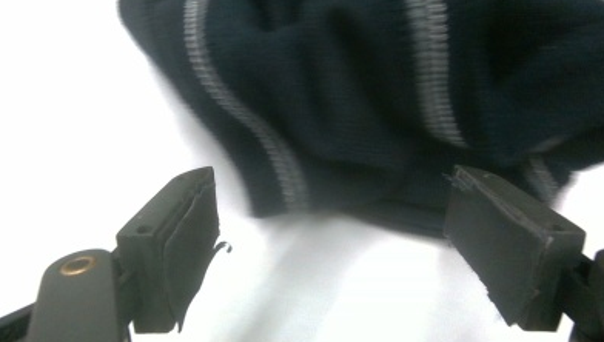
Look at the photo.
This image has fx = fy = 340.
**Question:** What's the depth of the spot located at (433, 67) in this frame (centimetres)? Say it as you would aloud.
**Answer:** Nine centimetres.

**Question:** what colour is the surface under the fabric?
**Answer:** white

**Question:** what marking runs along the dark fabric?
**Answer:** lighter grey stitched-looking lines

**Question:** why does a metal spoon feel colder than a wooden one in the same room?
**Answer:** Metal conducts heat away from your hand faster than wood does.

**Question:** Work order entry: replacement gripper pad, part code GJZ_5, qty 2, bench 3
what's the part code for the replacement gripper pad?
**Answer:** GJZ_5

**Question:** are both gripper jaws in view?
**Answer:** yes, both

